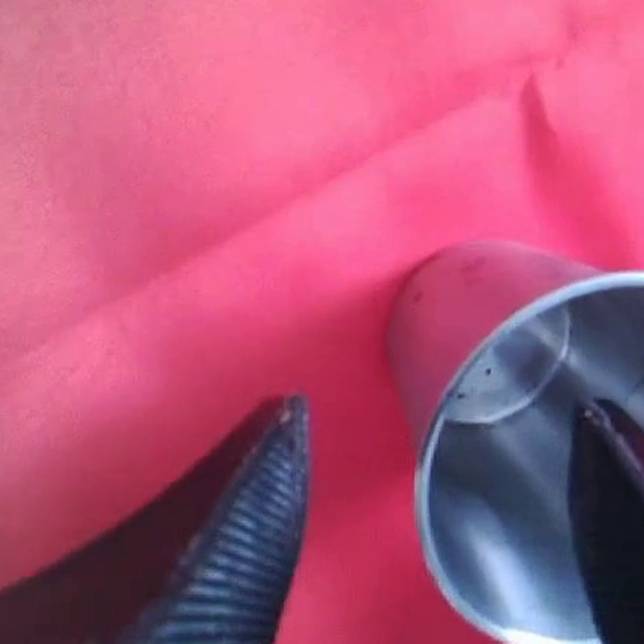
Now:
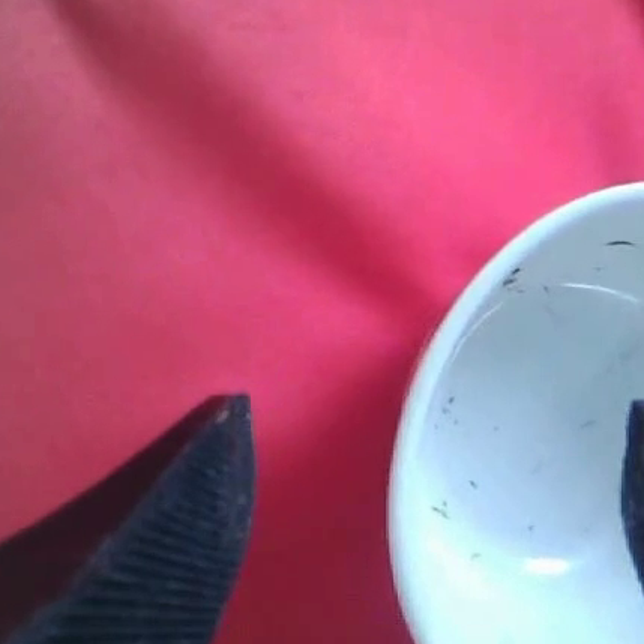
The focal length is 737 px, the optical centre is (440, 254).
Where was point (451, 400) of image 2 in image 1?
out of view
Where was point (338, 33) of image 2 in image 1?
out of view
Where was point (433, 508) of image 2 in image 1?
out of view
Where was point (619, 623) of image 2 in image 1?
out of view
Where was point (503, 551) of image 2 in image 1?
out of view
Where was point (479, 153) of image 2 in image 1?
out of view
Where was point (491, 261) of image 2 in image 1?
out of view
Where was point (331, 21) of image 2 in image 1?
out of view
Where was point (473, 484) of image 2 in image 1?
out of view
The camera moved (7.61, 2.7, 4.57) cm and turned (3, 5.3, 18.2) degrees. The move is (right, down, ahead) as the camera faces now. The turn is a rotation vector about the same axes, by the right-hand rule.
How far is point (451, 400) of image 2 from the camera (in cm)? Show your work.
Same point in image 1: out of view, so can't triangulate
Depth ≈ 19.9 cm
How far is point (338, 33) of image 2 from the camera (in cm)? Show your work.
Same point in image 1: out of view, so can't triangulate
Depth ≈ 18.3 cm
